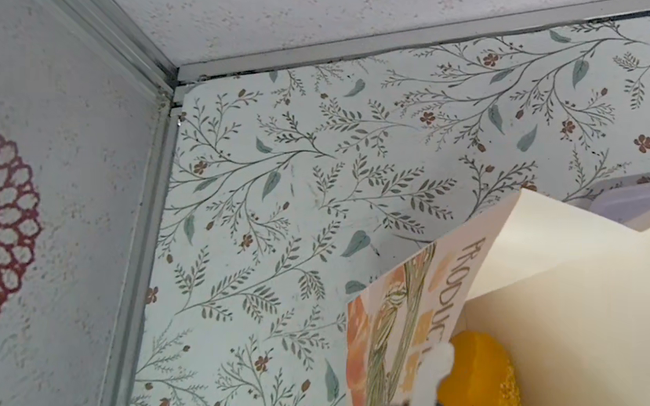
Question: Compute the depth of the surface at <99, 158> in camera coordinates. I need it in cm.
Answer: 63.5 centimetres

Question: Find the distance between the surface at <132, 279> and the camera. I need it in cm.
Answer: 64.5 centimetres

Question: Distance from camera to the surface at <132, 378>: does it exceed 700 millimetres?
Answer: no

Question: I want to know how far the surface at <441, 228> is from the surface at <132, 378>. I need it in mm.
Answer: 322 millimetres

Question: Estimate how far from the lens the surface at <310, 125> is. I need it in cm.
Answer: 59.0 centimetres

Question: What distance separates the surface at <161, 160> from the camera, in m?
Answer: 0.682 metres

